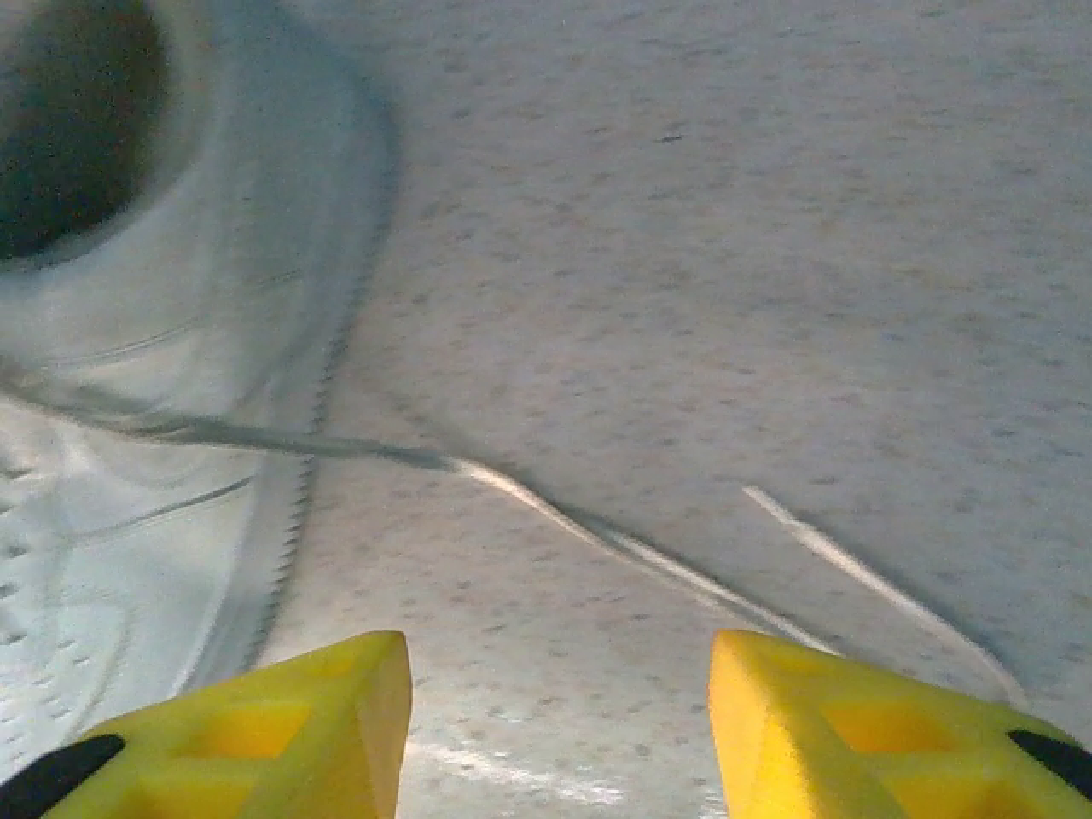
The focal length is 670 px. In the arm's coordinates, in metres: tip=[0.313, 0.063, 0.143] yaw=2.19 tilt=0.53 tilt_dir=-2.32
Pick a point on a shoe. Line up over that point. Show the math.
Shoe: at (198, 157)
Going straight down, the gripper lands at: (603, 544)
Gap right in the image ≈ -0.089 m
Gap up in the image ≈ 0.099 m
Image right, in the arm's axes = (cos(yaw), sin(yaw)) = (cos(2.19), sin(2.19)) = (-0.580, 0.814)
Image up, in the arm's axes = (-sin(yaw), cos(yaw)) = (-0.814, -0.580)
Move = gap right × image right + gap up × image up = -0.089 × (-0.580, 0.814) + 0.099 × (-0.814, -0.580) = (-0.029, -0.130) m
New position = tip + move = (0.313, 0.063) + (-0.029, -0.130) = (0.284, -0.067) m
Length of the move = √((-0.029)² + (-0.130)²) = 0.133 m
Lined up already (within 0.02 m)? 0.133 ≥ 0.02, so no
